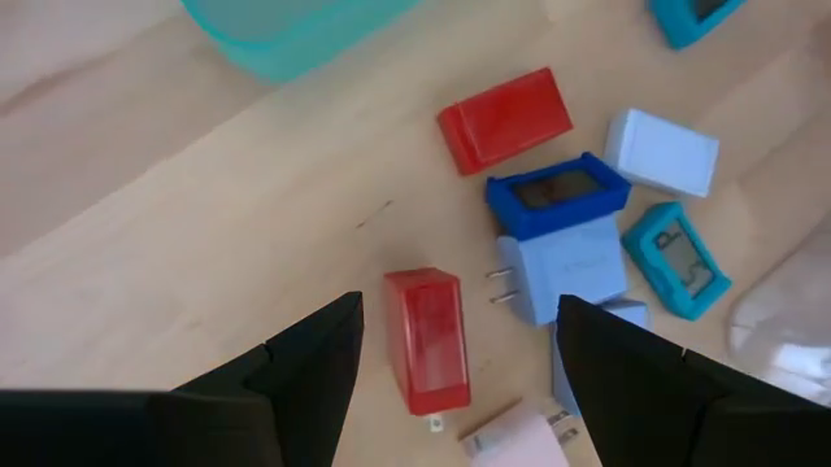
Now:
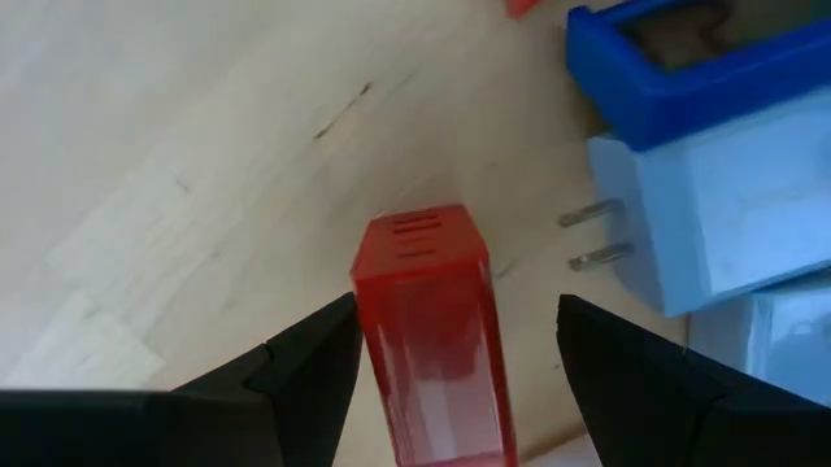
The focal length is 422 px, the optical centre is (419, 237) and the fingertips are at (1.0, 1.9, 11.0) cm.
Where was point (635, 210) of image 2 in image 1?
[521, 272]
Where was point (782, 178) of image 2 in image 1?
[582, 257]
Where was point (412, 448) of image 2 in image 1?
[421, 381]
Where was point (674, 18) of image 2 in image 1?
[533, 187]
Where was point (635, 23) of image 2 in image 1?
[515, 186]
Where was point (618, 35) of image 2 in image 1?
[508, 190]
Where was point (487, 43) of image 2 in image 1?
[447, 188]
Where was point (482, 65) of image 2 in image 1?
[445, 198]
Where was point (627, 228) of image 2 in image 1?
[517, 282]
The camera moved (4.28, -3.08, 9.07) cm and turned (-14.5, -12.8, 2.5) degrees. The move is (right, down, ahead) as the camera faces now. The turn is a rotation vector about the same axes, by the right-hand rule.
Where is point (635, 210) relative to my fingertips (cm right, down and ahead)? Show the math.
Same point in image 1: (521, 272)
Lens distortion: small
With the camera's turn undone = (521, 272) rotated by (14.5, 12.8, -2.5) degrees = (630, 155)
Disparity in y = 155 - 210 = -55 px
Pixels from centre = 155 - 237 = -82 px
Depth = (focal length * move down - pixels from centre * move ahead) / disparity = (422 * (-3.08) - (-82) * 9.07) / (-55) = (-1299.76 - (-743.74)) / (-55) = -556.02 / (-55) = 10.1 cm
Right of the camera = (x - centre x) * depth / focal length = (635 - 419) * 10.1 / 422 = 5.2 cm
Down from the camera = (y - centre y) * depth / focal length = (210 - 237) * 10.1 / 422 = -0.6 cm
From the fingertips = (right, down, depth) - fingertips = (5.2, -0.6, 10.1) - (1.0, 1.9, 11.0) = (4.2, -2.5, -0.9) cm
Between the fingers? no
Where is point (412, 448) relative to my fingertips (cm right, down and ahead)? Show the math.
Same point in image 1: (421, 381)
Lens distortion: small
With the camera's turn undone = (421, 381) rotated by (14.5, 12.8, -2.5) degrees = (519, 269)
Disparity in y = 269 - 448 = -179 px
Pixels from centre = 269 - 237 = 32 px
Depth = (focal length * move down - pixels from centre * move ahead) / disparity = (422 * (-3.08) - 32 * 9.07) / (-179) = (-1299.76 - 290.24) / (-179) = -1590 / (-179) = 8.9 cm
Right of the camera = (x - centre x) * depth / focal length = (412 - 419) * 8.9 / 422 = -0.1 cm
Down from the camera = (y - centre y) * depth / focal length = (448 - 237) * 8.9 / 422 = 4.5 cm
From the fingertips = (right, down, depth) - fingertips = (-0.1, 4.5, 8.9) - (1.0, 1.9, 11.0) = (-1.1, 2.6, -2.1) cm
Between the fingers? maybe
